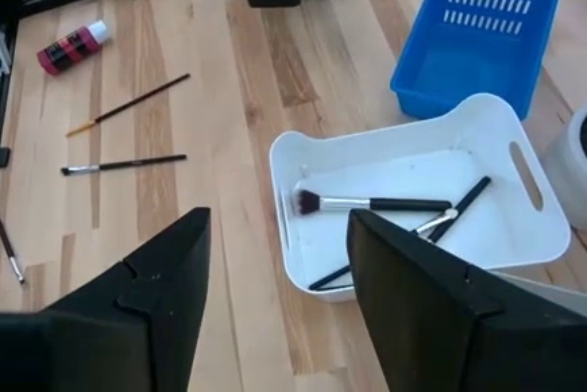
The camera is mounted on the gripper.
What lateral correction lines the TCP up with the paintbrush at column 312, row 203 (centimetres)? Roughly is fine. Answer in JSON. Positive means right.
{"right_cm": 6}
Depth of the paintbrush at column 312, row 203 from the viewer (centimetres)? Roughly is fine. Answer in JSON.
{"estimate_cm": 41}
